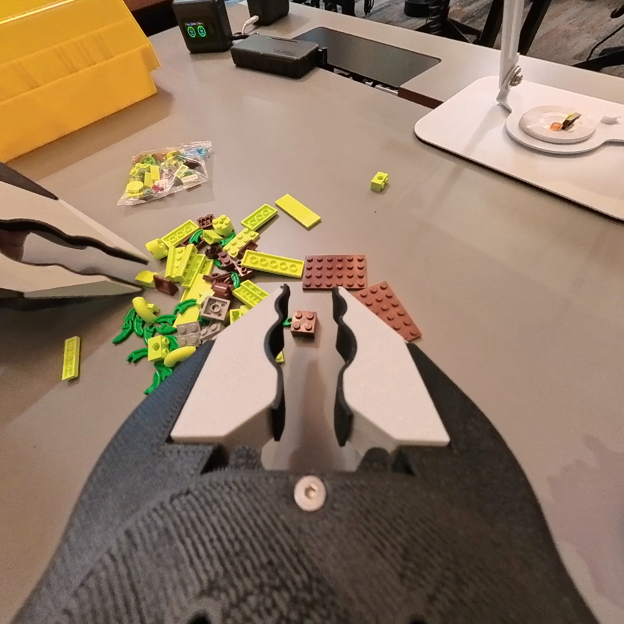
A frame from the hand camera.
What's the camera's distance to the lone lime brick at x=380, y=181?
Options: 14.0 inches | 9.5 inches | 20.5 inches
9.5 inches
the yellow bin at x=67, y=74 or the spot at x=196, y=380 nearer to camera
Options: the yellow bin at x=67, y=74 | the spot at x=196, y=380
the spot at x=196, y=380
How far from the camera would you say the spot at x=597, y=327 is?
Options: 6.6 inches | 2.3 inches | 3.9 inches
6.6 inches
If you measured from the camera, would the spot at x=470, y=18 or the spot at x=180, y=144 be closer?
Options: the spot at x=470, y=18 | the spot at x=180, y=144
the spot at x=180, y=144
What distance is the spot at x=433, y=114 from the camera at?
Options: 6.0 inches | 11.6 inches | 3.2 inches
11.6 inches
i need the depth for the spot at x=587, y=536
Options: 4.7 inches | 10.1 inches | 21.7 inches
4.7 inches
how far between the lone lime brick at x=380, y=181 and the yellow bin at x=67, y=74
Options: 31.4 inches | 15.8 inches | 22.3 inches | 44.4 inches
15.8 inches
